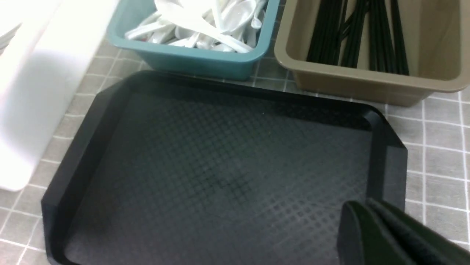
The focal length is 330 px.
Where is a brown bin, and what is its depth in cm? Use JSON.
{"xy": [434, 18], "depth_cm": 48.8}
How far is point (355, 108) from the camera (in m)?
0.468
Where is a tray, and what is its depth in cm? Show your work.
Position in the image: (213, 170)
Edge pixels: (59, 168), (405, 168)
Apparent size = 405 − 59 = 346 px
Real size ≈ 44.5 cm
Depth = focal length × real size / apparent size = 330 × 44.5 / 346 = 42.4 cm
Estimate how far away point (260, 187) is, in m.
0.435
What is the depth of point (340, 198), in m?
0.419
